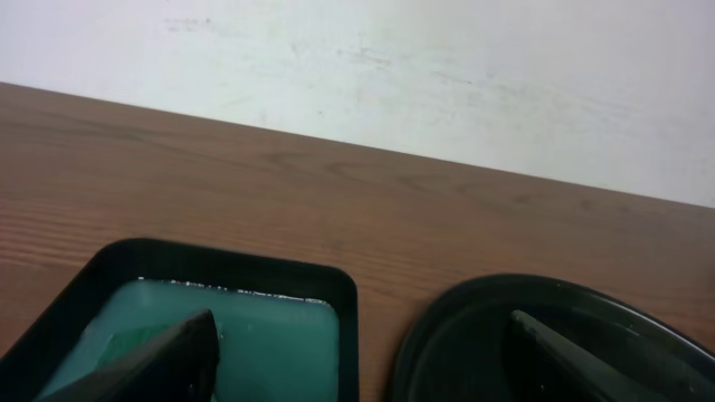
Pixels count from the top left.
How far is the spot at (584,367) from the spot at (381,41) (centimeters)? Roughly 54.5 centimeters
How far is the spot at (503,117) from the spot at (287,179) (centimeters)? Roughly 38.1 centimeters
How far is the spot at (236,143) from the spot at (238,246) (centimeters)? Roughly 23.0 centimeters
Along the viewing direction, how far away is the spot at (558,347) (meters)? Roughly 0.072 meters
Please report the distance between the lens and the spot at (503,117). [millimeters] Roughly 612 millimeters
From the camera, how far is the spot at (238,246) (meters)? Roughly 0.351 meters
